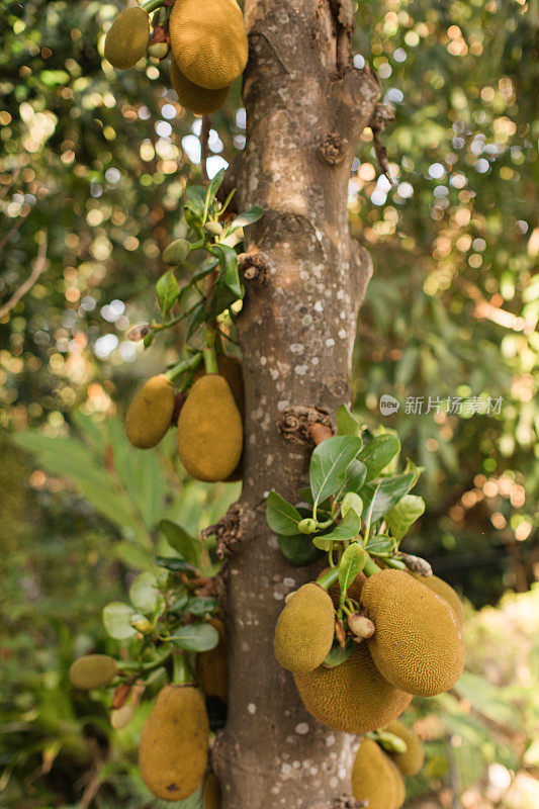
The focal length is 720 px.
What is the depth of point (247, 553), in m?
1.324
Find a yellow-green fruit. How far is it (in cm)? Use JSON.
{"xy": [413, 634], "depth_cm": 103.0}
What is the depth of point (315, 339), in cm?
133.5
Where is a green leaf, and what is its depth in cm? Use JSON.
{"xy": [332, 464], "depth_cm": 118.2}
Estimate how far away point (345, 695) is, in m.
1.085
